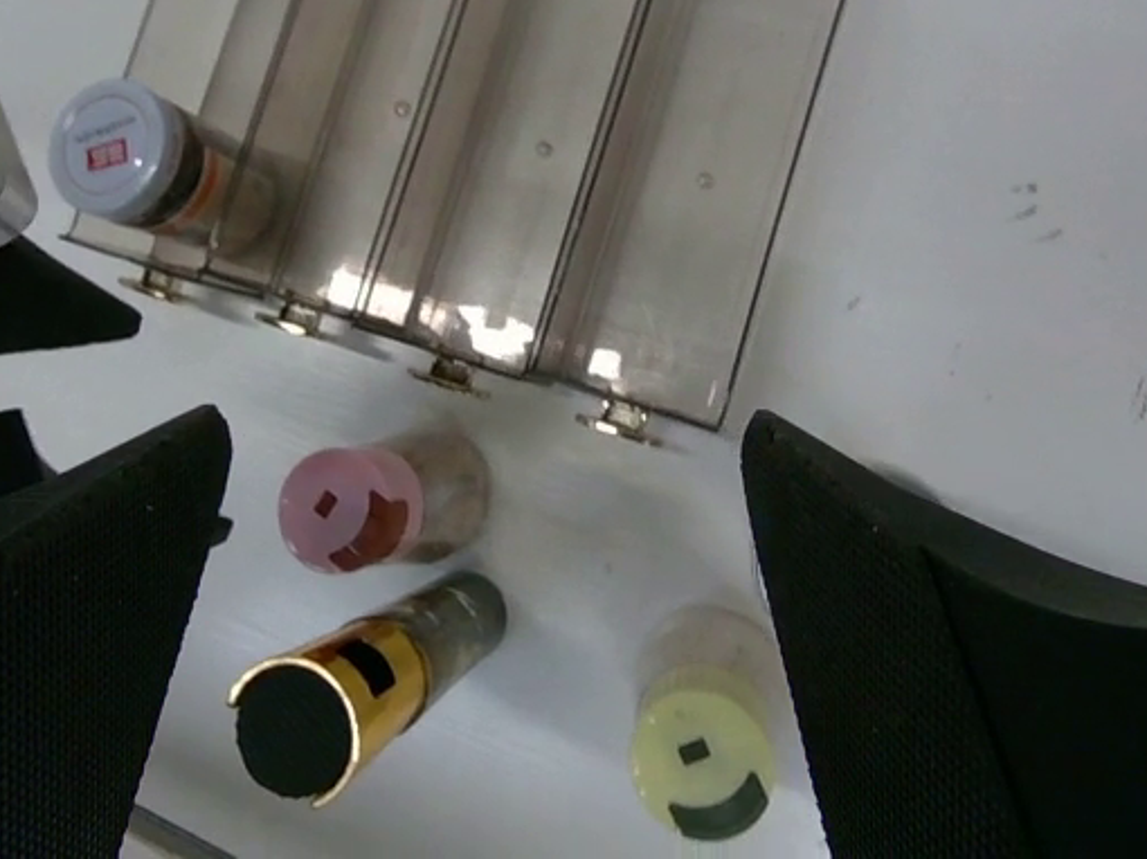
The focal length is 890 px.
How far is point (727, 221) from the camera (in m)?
0.408
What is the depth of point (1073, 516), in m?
0.357
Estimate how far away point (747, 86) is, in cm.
41.4
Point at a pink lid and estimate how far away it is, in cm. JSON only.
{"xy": [349, 509], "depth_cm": 32.3}
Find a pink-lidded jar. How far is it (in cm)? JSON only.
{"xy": [403, 498], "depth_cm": 33.1}
